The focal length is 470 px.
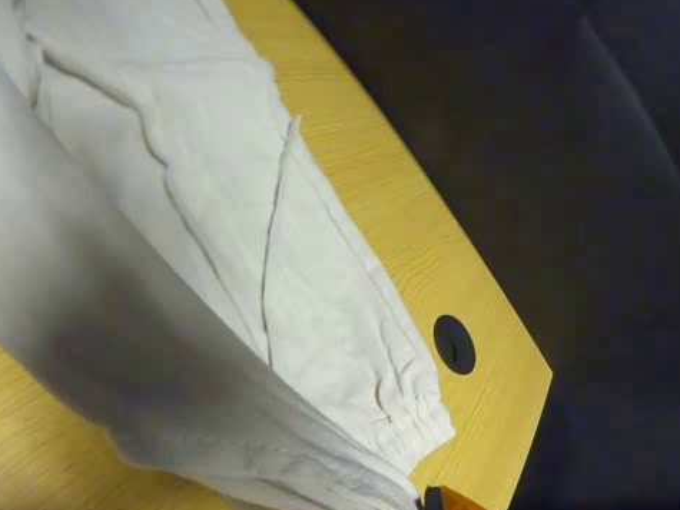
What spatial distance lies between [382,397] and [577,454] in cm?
37.5

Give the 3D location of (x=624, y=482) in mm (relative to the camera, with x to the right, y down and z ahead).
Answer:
(340, 312, 413)

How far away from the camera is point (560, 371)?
1.619 ft

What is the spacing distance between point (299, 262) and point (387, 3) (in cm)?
31.3

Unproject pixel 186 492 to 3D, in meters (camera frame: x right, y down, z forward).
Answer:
(-0.076, 0.121, 0.178)

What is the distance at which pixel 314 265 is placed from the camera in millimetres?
305

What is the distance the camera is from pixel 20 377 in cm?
16.0

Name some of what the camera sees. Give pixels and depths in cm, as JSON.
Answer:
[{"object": "gathered elastic waist", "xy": [391, 443], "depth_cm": 25.7}, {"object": "trousers", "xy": [118, 195], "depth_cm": 23.5}]

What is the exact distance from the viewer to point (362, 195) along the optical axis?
398mm

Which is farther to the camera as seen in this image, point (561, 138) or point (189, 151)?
point (561, 138)

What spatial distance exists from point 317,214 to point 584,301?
299mm

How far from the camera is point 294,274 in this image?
291mm

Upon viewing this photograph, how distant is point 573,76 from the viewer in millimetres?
327

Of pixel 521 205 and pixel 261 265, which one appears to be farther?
pixel 521 205

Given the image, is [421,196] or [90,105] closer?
[90,105]

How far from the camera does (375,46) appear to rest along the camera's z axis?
432 mm

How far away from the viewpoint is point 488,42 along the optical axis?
1.173 feet

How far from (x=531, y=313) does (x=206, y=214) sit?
1.235ft
